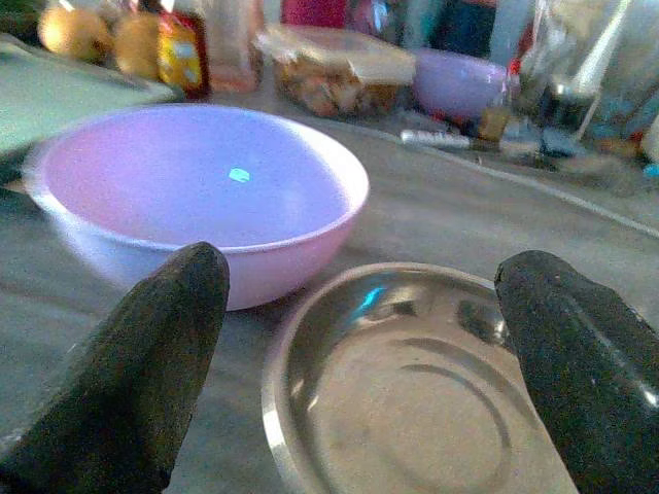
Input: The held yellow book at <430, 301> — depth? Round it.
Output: no held yellow book in this image
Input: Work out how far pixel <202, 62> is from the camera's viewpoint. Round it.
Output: 0.42 m
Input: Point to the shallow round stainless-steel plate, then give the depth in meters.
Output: <412, 380>, 0.18 m
